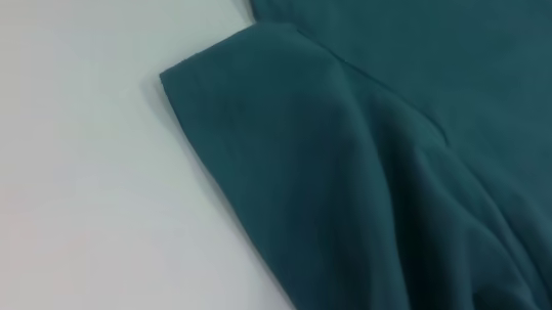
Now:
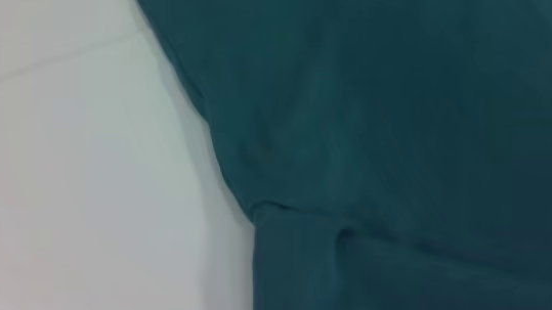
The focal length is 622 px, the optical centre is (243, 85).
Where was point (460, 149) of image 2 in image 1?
[420, 26]
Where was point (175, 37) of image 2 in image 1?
out of view
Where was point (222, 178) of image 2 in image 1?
[254, 15]
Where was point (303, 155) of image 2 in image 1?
[314, 9]
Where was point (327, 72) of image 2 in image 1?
out of view
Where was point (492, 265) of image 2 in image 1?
[438, 82]
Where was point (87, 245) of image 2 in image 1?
[156, 32]
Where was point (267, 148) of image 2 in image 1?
[288, 2]
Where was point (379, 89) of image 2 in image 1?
out of view
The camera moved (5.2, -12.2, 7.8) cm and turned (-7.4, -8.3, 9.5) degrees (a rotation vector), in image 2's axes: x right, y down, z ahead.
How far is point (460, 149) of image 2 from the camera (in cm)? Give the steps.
Match in image 1: (420, 26)
Lens distortion: small
Corrected for the turn = (420, 26) rotated by (7.4, 8.3, -9.5) degrees = (507, -101)
Shift in y = -101 - 149 = -250 px
Pixels from centre = -101 - 85 = -186 px
Depth = (focal length · move down - pixels from centre · move ahead) / shift = (622 · (-12.2) - (-186) · 7.8) / (-250) = (-7588.4 - (-1450.8)) / (-250) = -6137.6 / (-250) = 24.6 cm
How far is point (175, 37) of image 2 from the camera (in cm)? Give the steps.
Match in image 1: out of view, so can't triangulate
Estimated depth ≈ 29.4 cm
